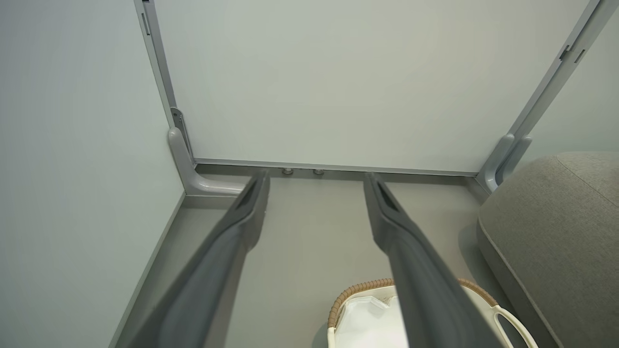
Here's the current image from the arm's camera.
* **camera range to the spot at pixel 355,85:** 22.8 in
* **the spot at pixel 478,94 camera distance:** 24.1 in
* **camera-to-spot at pixel 484,147 distance:** 28.5 in
* **depth reading for the spot at pixel 440,90:** 23.5 in
